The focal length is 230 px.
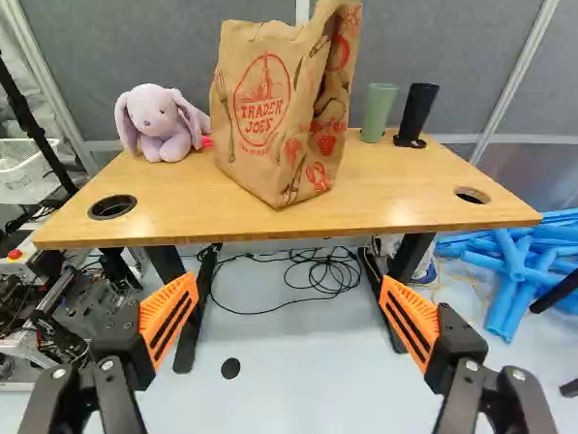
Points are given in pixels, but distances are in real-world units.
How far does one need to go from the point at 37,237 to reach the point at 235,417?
77.3cm

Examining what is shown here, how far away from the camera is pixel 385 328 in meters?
0.997

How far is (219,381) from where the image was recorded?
0.826 meters

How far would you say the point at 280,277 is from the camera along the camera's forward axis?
1.208 m

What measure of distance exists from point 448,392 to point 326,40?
1.458ft

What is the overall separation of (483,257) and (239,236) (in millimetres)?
1239

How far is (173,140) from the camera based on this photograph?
0.663 m

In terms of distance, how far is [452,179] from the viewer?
627 millimetres

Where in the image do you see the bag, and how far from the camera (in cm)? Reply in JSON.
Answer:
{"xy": [280, 113], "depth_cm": 47.4}

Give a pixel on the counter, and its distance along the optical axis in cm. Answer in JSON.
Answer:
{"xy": [399, 202], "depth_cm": 53.4}

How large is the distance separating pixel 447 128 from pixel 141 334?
128.5 centimetres

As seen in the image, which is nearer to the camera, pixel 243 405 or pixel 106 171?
pixel 106 171

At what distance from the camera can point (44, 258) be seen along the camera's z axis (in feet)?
2.159

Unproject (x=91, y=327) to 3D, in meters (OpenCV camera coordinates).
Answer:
(-0.729, 0.409, 0.826)

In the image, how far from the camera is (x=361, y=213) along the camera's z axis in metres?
0.502

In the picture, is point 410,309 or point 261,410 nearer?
point 410,309

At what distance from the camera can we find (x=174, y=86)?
2.751ft

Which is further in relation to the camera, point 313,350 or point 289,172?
point 313,350

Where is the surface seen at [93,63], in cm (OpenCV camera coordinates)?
(-64.3, -50.4, 77.7)
